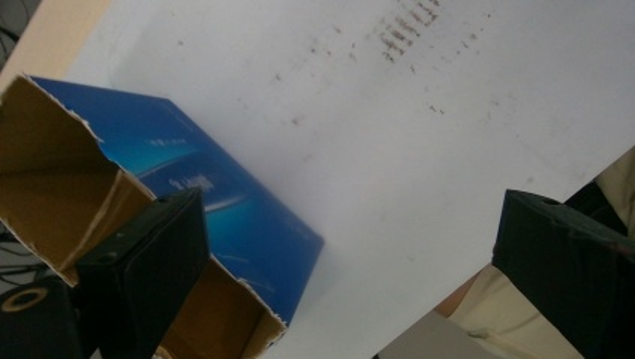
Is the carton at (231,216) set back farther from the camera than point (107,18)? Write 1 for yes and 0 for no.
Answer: 0
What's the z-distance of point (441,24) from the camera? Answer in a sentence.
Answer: The range from the camera to point (441,24) is 32.0 cm.
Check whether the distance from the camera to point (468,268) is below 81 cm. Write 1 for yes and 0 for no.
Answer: 1
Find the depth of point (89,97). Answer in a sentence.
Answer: Point (89,97) sits 25.1 cm from the camera.
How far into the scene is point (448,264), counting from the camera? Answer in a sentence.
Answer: Point (448,264) lies at roughly 36.0 cm from the camera.
